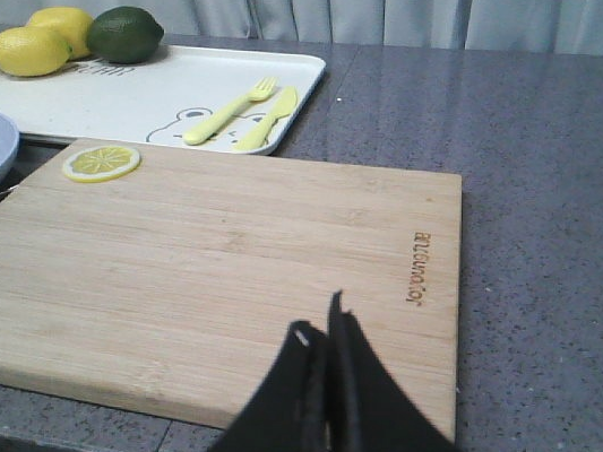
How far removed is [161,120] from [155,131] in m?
0.027

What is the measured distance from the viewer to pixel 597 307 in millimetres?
328

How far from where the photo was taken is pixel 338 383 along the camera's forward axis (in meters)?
0.089

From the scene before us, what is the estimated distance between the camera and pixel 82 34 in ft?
2.242

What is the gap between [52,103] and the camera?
0.594 meters

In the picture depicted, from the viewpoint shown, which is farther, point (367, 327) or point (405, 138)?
point (405, 138)

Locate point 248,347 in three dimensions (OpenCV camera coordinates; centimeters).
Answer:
(-2.7, 6.2, 28.9)

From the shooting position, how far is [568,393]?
0.279 m

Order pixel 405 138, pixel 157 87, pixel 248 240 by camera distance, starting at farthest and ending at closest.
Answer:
pixel 157 87 > pixel 405 138 > pixel 248 240

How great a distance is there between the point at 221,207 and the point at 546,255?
0.736ft

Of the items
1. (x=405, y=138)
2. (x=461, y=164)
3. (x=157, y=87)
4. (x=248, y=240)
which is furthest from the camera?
(x=157, y=87)

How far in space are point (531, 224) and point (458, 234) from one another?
7.2cm

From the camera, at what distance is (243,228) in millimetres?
376

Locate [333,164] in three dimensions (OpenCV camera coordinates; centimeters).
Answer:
(2.5, -5.0, 44.5)

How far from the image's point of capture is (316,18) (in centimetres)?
75.3

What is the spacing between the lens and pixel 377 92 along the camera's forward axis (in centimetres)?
61.6

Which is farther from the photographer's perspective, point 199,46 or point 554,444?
point 199,46

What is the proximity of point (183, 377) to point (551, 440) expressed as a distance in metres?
0.175

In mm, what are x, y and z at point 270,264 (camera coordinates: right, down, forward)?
(-19, 24, 343)

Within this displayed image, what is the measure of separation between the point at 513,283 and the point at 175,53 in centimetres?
53.7

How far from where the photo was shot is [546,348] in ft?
0.997

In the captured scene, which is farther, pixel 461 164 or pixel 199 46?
pixel 199 46

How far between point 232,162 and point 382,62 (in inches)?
12.94
